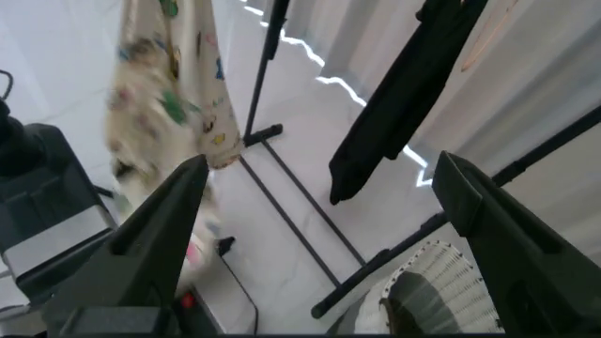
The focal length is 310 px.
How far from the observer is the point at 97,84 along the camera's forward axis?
1.292 meters

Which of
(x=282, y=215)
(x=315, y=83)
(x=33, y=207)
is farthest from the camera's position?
(x=315, y=83)

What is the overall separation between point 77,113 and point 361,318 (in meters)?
1.259

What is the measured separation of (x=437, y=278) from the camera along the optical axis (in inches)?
33.18

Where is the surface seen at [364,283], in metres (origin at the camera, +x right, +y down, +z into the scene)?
(0.247, 0.424, 1.130)

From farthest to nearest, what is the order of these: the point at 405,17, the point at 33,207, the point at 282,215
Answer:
the point at 405,17 > the point at 282,215 > the point at 33,207

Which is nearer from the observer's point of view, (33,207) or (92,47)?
(33,207)

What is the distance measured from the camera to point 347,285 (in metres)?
1.086

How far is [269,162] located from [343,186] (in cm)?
52.2

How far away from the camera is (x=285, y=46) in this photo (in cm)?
181.4

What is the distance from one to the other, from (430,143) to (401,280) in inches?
34.33

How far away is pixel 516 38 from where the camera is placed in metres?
1.087

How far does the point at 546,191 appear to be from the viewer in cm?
122.2

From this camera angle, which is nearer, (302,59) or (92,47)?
(92,47)

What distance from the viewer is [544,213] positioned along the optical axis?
49.62 inches

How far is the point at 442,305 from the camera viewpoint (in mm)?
844

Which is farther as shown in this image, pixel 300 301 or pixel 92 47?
pixel 92 47

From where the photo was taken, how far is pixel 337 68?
5.719 feet

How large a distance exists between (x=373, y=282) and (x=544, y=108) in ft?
2.932

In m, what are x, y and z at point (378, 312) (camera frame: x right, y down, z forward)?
(0.170, 0.302, 0.639)

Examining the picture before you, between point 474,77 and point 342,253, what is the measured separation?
0.907 meters

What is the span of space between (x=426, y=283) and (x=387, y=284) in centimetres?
27.4

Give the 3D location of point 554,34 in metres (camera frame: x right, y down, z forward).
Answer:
(0.850, -0.447, 0.999)
